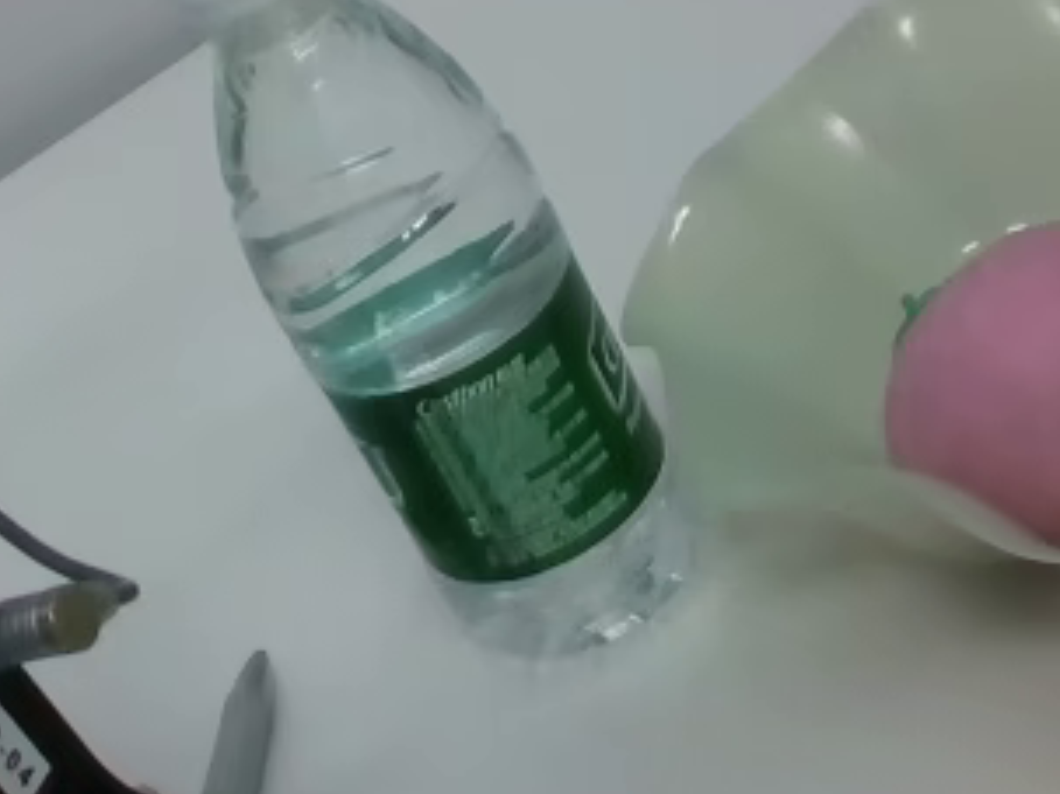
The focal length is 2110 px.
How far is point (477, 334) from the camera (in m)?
0.412
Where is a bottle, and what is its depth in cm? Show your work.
Position in the image: (446, 334)
Opposite edges: (279, 327), (544, 191)
Size in pixels = √((544 − 279)² + (327 − 191)²) = 298 px
Actual size ≈ 5.9 cm
Depth = focal length × actual size ÷ size in pixels = 2110 × 5.9 ÷ 298 = 41.8 cm
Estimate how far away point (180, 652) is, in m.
0.528
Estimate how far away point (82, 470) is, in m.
0.622
